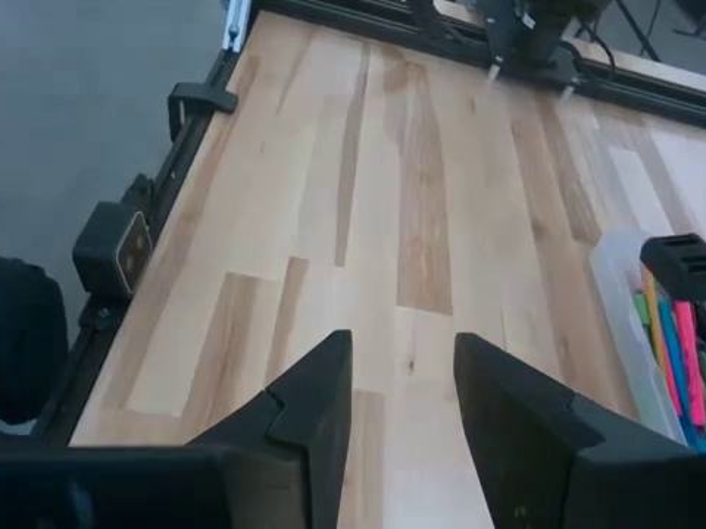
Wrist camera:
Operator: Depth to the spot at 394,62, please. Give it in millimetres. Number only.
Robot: 587
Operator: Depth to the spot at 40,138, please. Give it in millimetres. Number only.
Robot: 1465
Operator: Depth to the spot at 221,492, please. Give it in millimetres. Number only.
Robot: 36
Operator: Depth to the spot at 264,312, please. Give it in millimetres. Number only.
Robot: 338
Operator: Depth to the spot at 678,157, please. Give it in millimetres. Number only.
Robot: 604
